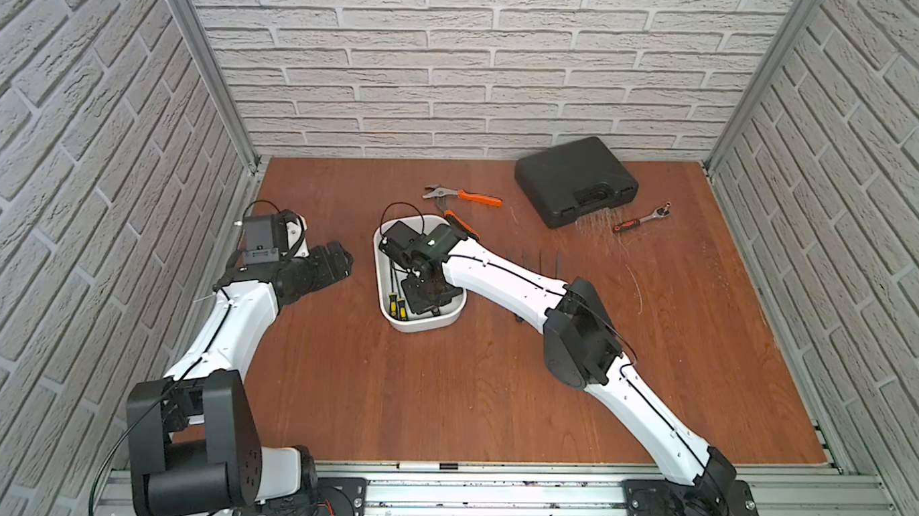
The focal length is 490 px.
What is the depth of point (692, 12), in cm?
96.9
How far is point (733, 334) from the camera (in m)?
0.95
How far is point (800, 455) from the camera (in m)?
0.81
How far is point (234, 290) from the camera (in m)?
0.59
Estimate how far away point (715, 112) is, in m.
1.16
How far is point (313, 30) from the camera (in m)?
1.00
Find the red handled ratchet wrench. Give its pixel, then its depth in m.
(662, 211), 1.115 m
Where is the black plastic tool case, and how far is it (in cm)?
(591, 177), 114.8 cm
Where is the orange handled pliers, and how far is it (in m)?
(439, 191), 1.161 m
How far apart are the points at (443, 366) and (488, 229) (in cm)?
33.4
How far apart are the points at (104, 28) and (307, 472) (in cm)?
73.0
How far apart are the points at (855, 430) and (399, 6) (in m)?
1.12
